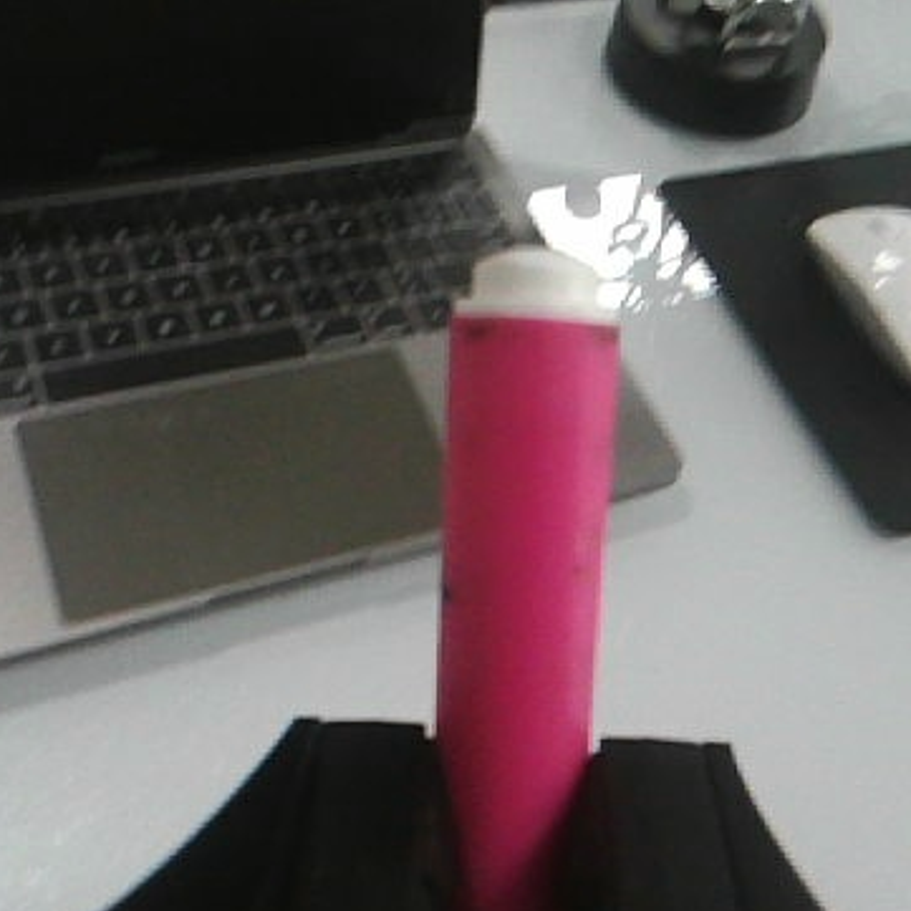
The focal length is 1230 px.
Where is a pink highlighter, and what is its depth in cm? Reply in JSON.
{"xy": [531, 412], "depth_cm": 9.8}
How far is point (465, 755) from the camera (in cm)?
10.7
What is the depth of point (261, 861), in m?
0.092
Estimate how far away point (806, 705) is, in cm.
41.0
